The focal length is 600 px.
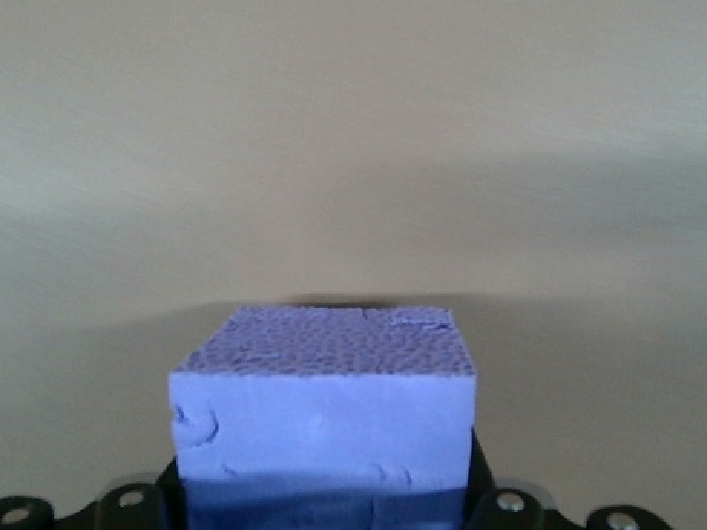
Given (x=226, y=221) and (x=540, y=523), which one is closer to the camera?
(x=540, y=523)

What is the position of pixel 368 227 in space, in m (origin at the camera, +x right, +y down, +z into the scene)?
(0.005, -0.012, 0.192)

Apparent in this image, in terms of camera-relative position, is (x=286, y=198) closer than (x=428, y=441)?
No

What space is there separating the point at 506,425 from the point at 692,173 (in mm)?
104

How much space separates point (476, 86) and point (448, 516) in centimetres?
12.8

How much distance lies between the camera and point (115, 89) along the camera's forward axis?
0.611ft

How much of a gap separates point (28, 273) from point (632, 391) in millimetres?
202

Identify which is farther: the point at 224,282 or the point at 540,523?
the point at 224,282

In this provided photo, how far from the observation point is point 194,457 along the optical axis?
121mm

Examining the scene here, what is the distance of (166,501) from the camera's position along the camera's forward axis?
119 mm

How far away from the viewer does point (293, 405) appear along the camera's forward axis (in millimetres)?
119

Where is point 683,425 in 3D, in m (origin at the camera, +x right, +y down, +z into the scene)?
(0.112, 0.055, 0.200)

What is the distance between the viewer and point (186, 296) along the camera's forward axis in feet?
0.64

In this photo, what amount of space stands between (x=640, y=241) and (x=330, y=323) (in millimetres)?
108

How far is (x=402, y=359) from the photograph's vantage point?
0.422 ft

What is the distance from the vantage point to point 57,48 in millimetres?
185

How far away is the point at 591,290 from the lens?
0.638ft

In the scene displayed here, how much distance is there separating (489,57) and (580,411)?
0.12m

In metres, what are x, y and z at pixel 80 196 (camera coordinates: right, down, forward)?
(-0.086, -0.022, 0.190)

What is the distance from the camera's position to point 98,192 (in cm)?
19.0

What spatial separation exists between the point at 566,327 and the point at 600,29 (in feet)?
0.32
